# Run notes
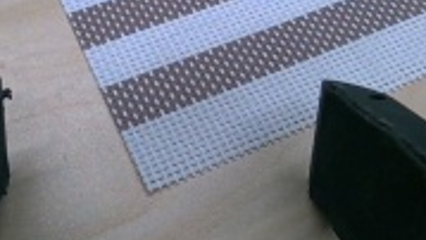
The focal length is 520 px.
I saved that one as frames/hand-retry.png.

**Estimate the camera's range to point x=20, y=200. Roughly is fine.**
Its depth is about 10 cm.

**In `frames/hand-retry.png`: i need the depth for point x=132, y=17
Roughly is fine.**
12 cm, roughly.

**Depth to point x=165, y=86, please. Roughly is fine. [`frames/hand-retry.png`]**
12 cm or so.

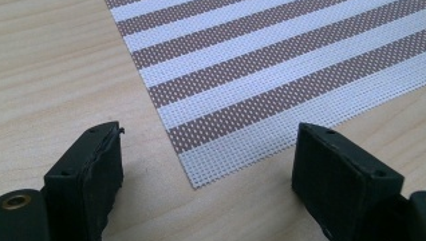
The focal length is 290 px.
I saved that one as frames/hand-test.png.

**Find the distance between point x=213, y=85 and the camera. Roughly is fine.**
Roughly 13 cm.

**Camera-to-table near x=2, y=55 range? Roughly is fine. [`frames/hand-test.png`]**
Depth: 13 cm.

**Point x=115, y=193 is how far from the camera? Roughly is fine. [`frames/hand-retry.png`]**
Roughly 11 cm from the viewpoint.

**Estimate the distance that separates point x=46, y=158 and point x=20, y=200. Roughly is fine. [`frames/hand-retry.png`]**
Best guess: 1 cm.

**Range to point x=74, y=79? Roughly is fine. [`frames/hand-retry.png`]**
I'd say 12 cm.

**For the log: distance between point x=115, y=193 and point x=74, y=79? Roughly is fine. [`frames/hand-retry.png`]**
Looks like 3 cm.

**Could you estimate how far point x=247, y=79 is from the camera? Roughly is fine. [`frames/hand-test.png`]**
It's 13 cm away.

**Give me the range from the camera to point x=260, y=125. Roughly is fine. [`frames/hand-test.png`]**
Looks like 12 cm.

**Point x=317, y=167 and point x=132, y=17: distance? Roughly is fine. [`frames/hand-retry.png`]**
It comes to 6 cm.

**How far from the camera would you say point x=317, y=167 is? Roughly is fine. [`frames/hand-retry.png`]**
Approximately 11 cm.

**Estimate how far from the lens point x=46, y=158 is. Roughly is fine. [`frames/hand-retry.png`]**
Somewhere near 11 cm.

